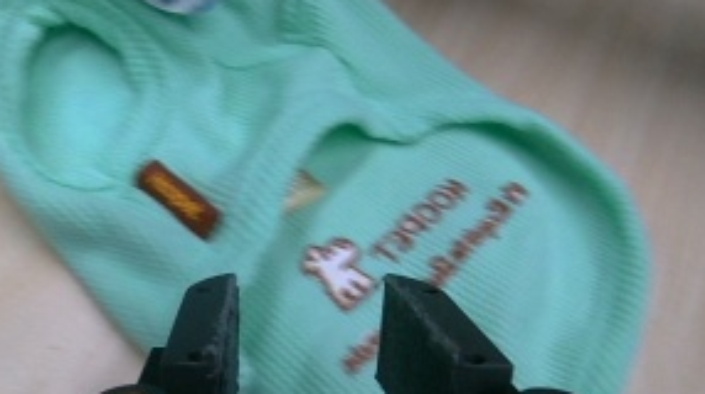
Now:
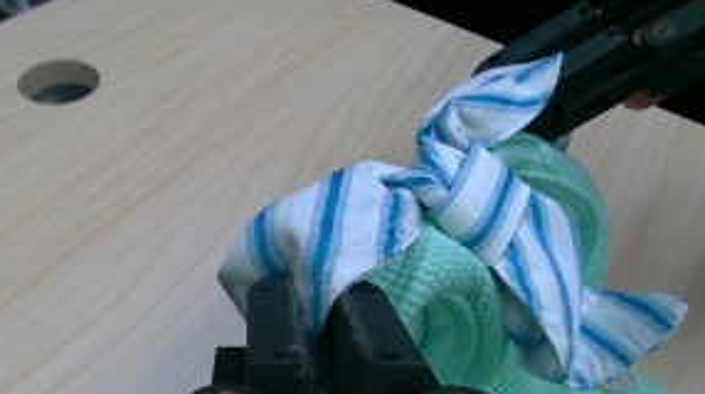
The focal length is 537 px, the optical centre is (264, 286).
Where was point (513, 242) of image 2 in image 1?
out of view
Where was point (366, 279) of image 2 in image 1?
moved
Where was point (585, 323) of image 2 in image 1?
out of view
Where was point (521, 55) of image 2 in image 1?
moved
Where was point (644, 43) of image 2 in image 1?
out of view
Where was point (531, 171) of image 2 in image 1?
out of view
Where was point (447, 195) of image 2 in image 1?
out of view
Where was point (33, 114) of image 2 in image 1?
out of view
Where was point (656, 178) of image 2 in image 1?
out of view
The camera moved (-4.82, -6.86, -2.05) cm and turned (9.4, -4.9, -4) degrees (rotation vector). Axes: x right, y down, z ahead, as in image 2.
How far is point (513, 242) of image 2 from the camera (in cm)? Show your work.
Same point in image 1: out of view, so can't triangulate
Depth by eye ≈ 10.8 cm
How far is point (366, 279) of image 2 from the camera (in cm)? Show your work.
Same point in image 1: it moved, so can't triangulate
Depth by eye ≈ 9.8 cm
